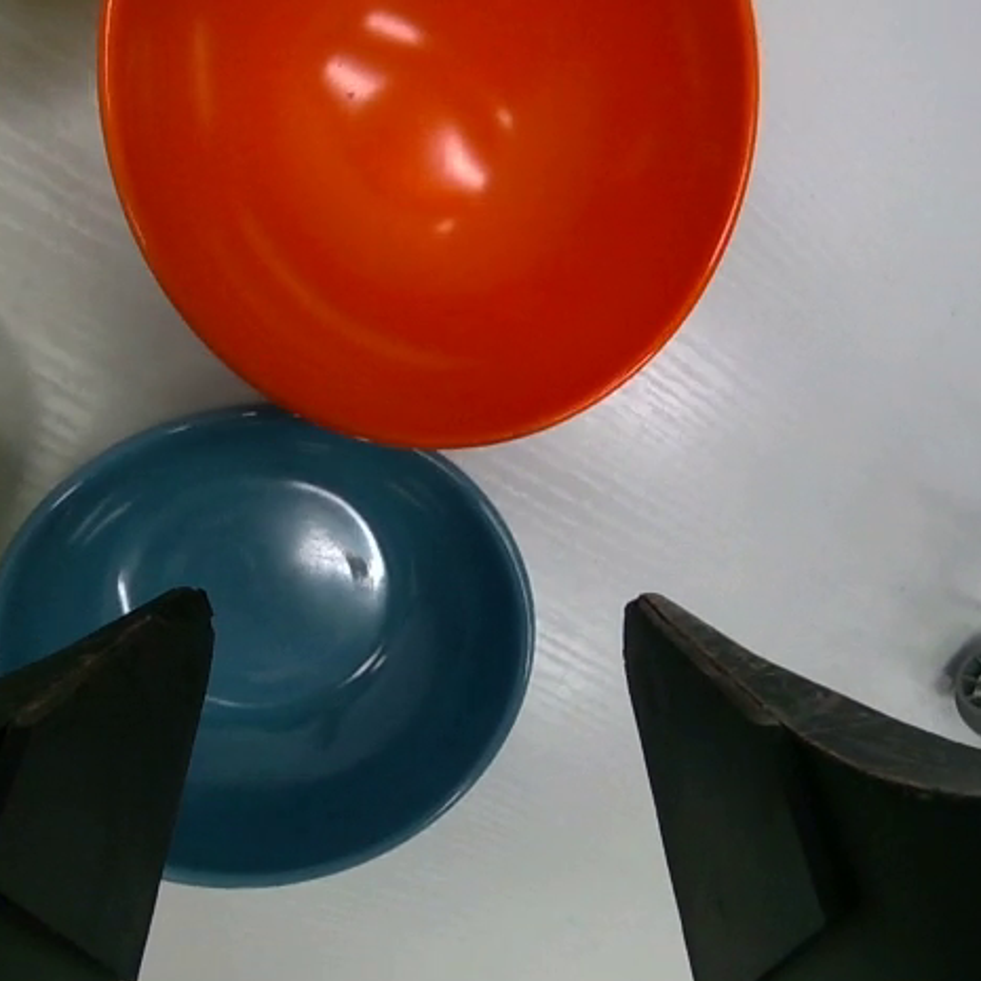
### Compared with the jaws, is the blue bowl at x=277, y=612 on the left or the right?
Left.

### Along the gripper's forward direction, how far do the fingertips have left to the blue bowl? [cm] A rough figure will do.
3 cm.

